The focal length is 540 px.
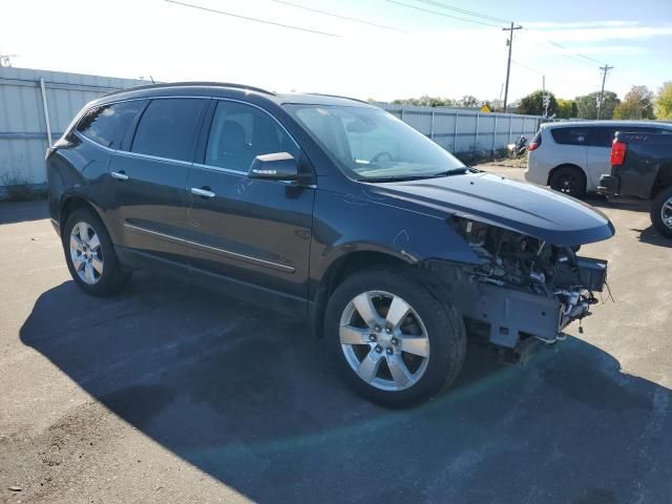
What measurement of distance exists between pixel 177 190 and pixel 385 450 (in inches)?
97.1

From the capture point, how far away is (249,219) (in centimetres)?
374

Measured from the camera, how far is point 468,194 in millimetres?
3326

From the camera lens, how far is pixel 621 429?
10.3ft

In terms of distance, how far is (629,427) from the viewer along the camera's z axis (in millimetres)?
3158

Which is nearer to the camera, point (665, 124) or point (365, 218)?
point (365, 218)

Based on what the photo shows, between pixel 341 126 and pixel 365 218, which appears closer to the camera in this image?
pixel 365 218

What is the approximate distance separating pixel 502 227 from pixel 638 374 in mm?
1836

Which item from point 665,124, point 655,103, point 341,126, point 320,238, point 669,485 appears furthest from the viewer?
point 655,103

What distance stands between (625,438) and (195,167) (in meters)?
3.33

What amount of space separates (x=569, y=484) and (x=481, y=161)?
22.1 m

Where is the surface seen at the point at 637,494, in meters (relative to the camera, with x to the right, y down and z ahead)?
(1.44, 1.15, 2.59)

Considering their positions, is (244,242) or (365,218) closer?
(365,218)

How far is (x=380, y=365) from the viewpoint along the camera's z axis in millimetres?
3389

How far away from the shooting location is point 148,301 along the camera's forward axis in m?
5.07

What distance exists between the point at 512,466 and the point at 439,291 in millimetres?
994

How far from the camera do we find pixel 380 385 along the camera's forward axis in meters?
3.33

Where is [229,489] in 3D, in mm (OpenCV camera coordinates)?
(-510, 1139, 2598)

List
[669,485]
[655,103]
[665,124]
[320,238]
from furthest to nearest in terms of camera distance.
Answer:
[655,103]
[665,124]
[320,238]
[669,485]

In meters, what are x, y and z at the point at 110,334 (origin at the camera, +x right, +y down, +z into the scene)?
(-1.80, 0.66, 4.34)

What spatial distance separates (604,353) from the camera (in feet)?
13.7

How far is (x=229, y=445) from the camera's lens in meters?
2.94

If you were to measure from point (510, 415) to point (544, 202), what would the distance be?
134cm
